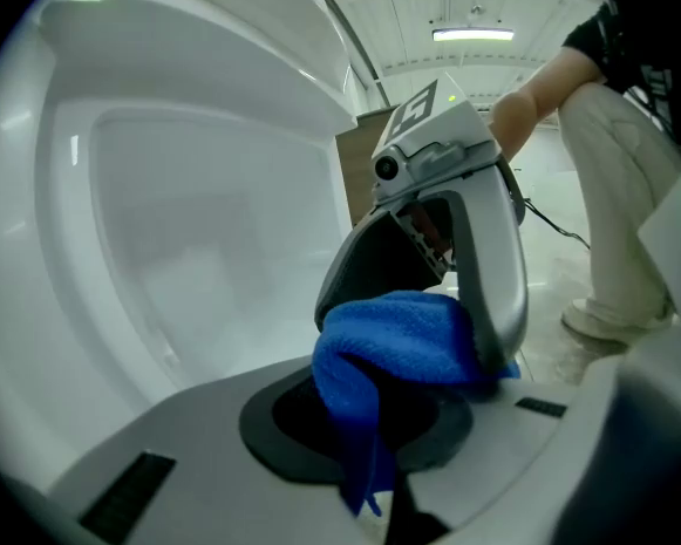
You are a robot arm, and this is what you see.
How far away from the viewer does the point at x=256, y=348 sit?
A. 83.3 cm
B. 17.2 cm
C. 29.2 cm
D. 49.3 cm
C
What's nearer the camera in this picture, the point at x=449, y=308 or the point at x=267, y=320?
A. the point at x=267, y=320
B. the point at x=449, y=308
B
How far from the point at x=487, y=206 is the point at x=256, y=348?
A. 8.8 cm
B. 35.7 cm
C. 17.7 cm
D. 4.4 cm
B
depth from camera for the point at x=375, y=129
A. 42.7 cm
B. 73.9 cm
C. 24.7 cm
B
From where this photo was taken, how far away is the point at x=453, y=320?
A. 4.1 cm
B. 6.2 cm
B
